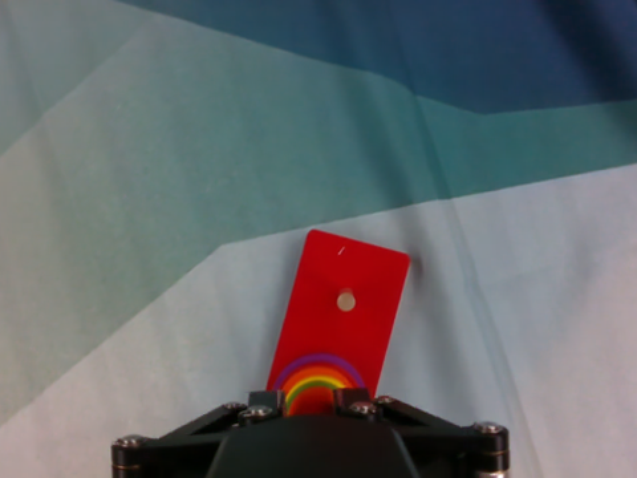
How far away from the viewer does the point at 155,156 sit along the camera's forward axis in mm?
337

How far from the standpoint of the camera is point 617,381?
33.0cm

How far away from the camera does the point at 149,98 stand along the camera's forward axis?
1.108 feet

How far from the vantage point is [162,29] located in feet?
1.112

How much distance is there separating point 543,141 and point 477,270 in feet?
0.263

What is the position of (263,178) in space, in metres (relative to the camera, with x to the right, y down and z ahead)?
(-0.031, -0.034, 0.336)

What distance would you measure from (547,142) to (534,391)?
0.137 m

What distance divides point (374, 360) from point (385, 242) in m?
0.065

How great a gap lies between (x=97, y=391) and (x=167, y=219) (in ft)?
0.337

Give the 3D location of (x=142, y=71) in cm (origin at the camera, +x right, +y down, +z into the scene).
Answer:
(-9.9, -9.4, 33.8)

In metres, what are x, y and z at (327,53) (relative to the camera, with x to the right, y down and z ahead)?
(0.005, -0.104, 0.337)

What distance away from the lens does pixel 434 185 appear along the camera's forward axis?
33.4cm

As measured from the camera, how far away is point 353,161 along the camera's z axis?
0.335 m

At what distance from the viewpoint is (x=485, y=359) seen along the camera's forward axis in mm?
331

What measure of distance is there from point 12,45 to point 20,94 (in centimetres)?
2.8

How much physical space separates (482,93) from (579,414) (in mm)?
184

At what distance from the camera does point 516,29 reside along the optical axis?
0.336 meters

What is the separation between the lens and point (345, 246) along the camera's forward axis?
0.324 metres
